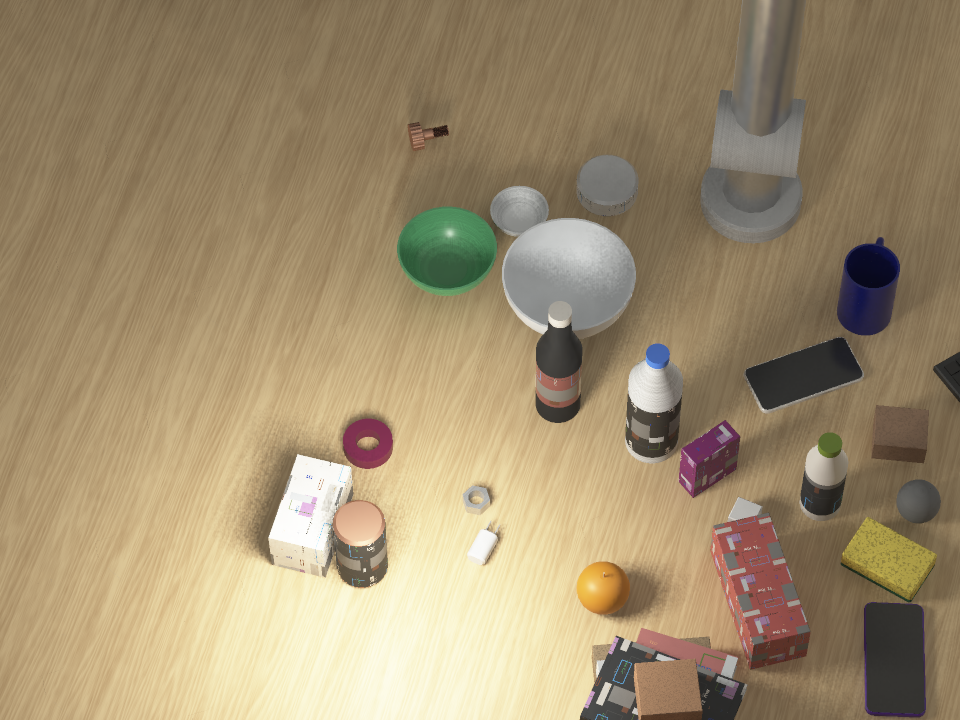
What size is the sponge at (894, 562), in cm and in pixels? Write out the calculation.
Real size ≈ 10.6 cm
Opposite edges: (852, 539), (925, 579)
Apparent size = √((925 − 852)² + (579 − 539)²) = 83 px
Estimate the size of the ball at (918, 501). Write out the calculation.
Real size ≈ 5.6 cm
Opposite edges: (896, 501), (940, 501)
Apparent size = 940 − 896 = 44 px
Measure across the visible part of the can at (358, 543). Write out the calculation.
Real size ≈ 6.4 cm
Opposite edges: (335, 545), (386, 542)
Apparent size = √((386 − 335)² + (545 − 542)²) = 51 px
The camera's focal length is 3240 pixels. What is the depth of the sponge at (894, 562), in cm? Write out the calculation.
Depth = focal length × real size ÷ apparent size = 3240 × 10.6 ÷ 83 = 413.8 cm
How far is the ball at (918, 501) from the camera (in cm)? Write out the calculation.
Depth = focal length × real size ÷ apparent size = 3240 × 5.6 ÷ 44 = 412.4 cm
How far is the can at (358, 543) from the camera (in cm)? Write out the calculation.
Depth = focal length × real size ÷ apparent size = 3240 × 6.4 ÷ 51 = 406.6 cm
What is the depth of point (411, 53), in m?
4.61
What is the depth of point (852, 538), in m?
4.17
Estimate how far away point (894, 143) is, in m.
4.52
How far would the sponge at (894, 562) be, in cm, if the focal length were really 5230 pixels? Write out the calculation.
Depth = focal length × real size ÷ apparent size = 5230 × 10.6 ÷ 83 = 667.9 cm
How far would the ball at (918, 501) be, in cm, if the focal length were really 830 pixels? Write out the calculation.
Depth = focal length × real size ÷ apparent size = 830 × 5.6 ÷ 44 = 105.6 cm
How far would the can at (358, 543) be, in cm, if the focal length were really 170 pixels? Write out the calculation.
Depth = focal length × real size ÷ apparent size = 170 × 6.4 ÷ 51 = 21.3 cm
